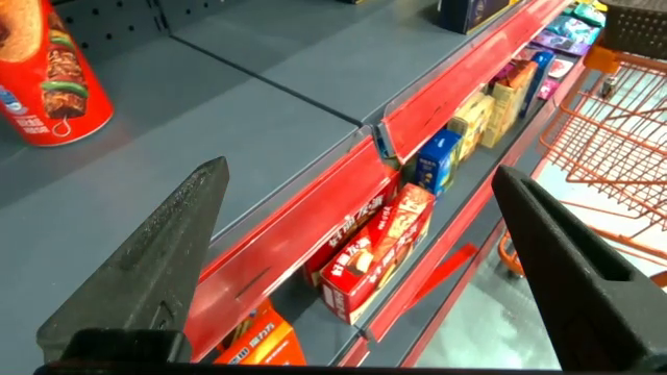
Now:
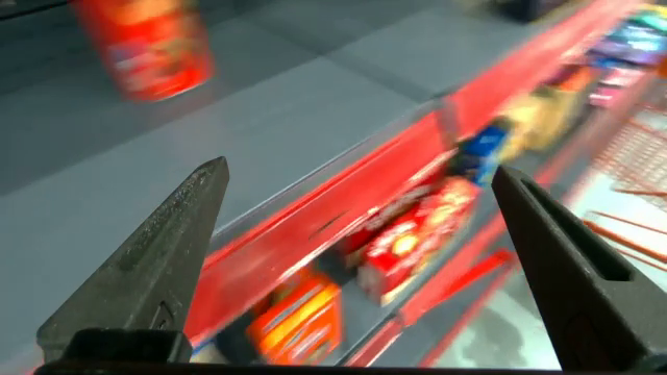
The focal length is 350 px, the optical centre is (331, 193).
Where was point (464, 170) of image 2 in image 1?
[422, 175]
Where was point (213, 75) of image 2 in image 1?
[126, 110]
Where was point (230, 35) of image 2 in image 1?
[148, 61]
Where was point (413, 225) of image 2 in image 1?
[374, 238]
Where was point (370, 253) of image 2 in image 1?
[334, 272]
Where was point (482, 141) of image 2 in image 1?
[439, 144]
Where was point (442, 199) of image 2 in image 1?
[403, 208]
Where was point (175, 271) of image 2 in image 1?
on the gripper
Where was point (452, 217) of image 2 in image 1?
[412, 226]
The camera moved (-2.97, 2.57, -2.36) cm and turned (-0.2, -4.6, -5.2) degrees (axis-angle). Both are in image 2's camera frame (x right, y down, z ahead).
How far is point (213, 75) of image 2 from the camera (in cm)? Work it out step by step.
In image 1: (126, 110)
Lens distortion: small
Without the rotation = (126, 110) rotated by (0.2, 4.6, 5.2) degrees = (170, 96)
Parallax in x = 170 - 213 = -43 px
Pixels from centre = 170 - 331 = -161 px
Depth = (focal length * move right - pixels from centre * move ahead) / parallax = (350 * (-2.97) - (-161) * (-2.36)) / (-43) = (-1039.5 - 379.96) / (-43) = -1419.46 / (-43) = 33.0 cm
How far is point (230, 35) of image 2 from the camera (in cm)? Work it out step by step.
In image 1: (148, 61)
Lens distortion: small
Without the rotation = (148, 61) rotated by (0.2, 4.6, 5.2) degrees = (194, 50)
Parallax in x = 194 - 230 = -36 px
Pixels from centre = 194 - 331 = -137 px
Depth = (focal length * move right - pixels from centre * move ahead) / parallax = (350 * (-2.97) - (-137) * (-2.36)) / (-36) = (-1039.5 - 323.32) / (-36) = -1362.82 / (-36) = 37.9 cm
